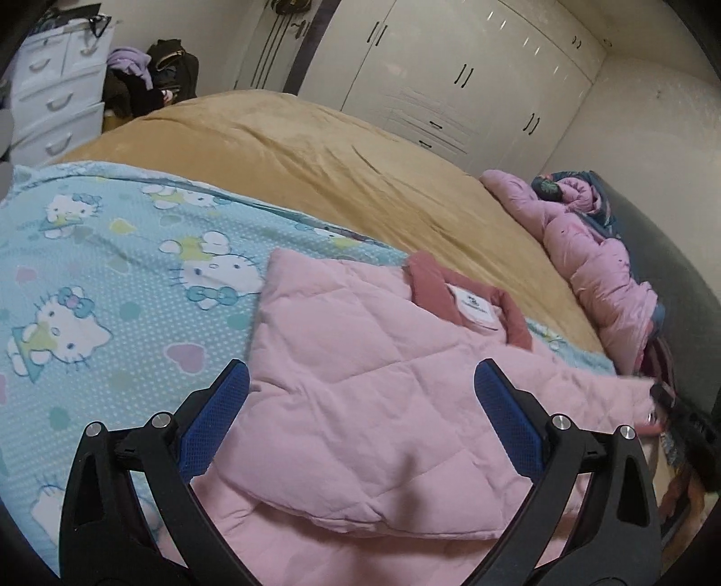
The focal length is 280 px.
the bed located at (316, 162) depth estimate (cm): 56.5
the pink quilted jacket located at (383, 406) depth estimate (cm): 16.9
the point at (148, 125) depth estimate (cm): 41.2
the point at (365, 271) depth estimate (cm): 30.9
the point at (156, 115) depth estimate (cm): 46.5
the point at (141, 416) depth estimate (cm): 13.7
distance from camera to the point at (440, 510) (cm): 12.1
